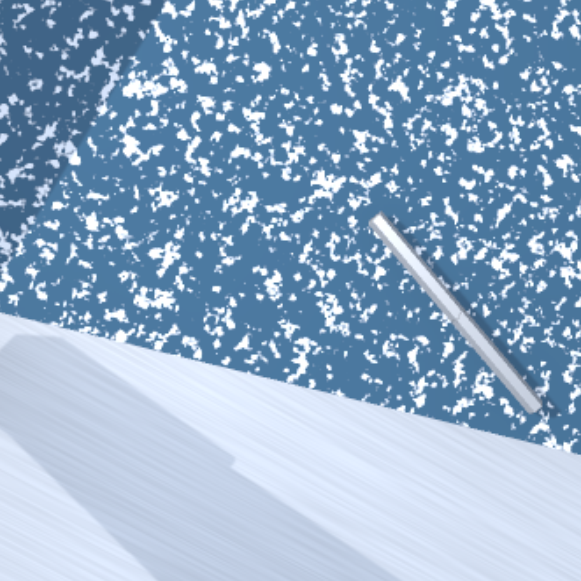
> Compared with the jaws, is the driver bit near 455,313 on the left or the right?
Right
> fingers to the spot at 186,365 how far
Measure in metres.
~0.019 metres
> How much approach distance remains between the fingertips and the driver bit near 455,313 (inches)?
~0.5 inches
